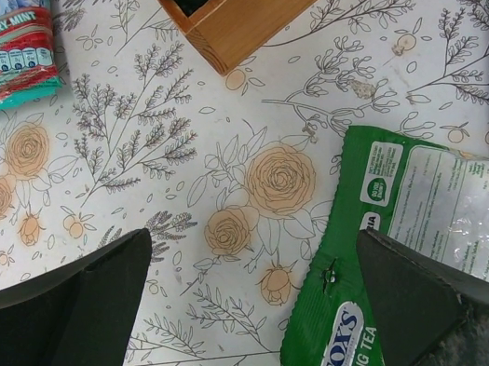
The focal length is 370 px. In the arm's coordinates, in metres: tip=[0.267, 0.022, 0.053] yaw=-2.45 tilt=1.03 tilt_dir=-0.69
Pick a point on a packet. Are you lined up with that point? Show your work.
Packet: pixel (5, 67)
Spot straight below the gripper: (282, 238)
Gap right in the image ~ -0.171 m
Gap up in the image ~ 0.108 m
Image right, in the arm's axes = (cos(yaw), sin(yaw)) = (cos(-2.45), sin(-2.45)) = (-0.770, -0.638)
Image up, in the arm's axes = (-sin(yaw), cos(yaw)) = (0.638, -0.770)
Move = gap right * image right + gap up * image up = -0.171 * (-0.770, -0.638) + 0.108 * (0.638, -0.770) = (0.201, 0.026) m
Target = tip + move = (0.267, 0.022) + (0.201, 0.026) = (0.468, 0.048) m
Distance to move = sqrt(0.201**2 + 0.026**2) = 0.203 m
Lined up (within 0.02 m)? 0.203 >= 0.02, so no
